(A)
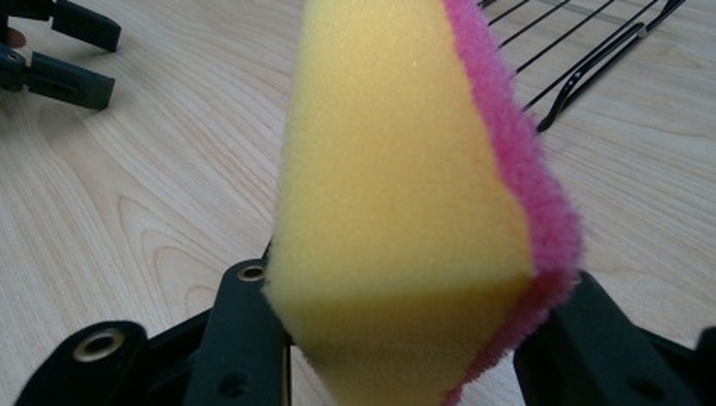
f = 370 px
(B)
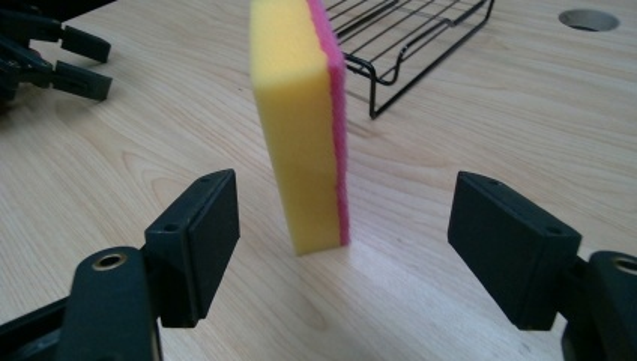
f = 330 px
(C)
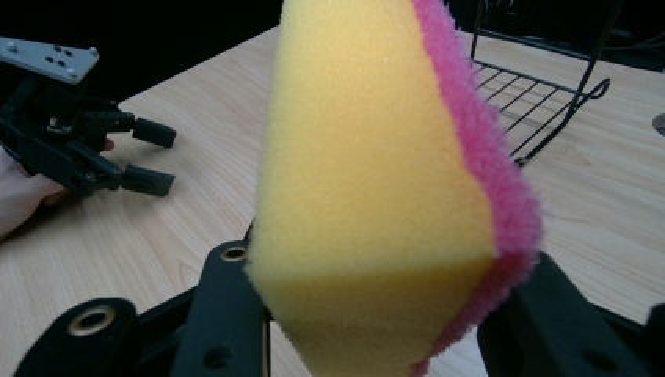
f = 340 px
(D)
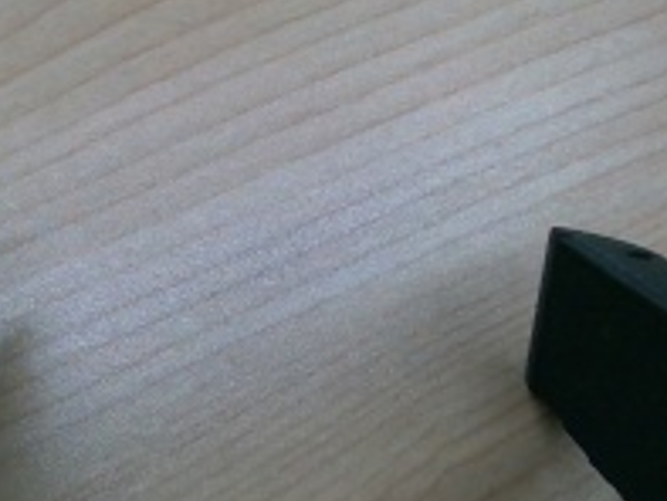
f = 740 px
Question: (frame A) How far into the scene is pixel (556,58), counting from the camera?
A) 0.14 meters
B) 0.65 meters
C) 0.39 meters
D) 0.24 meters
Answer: D) 0.24 meters

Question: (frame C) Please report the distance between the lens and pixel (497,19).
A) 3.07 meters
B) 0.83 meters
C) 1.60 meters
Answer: C) 1.60 meters

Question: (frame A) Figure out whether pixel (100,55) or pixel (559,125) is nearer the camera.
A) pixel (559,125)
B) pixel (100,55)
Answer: A) pixel (559,125)

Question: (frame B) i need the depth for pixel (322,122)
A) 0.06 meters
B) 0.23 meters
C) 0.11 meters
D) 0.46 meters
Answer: C) 0.11 meters

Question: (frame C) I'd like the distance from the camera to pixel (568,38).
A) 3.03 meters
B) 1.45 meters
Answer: B) 1.45 meters

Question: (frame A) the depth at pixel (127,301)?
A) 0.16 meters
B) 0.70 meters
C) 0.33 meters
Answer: A) 0.16 meters

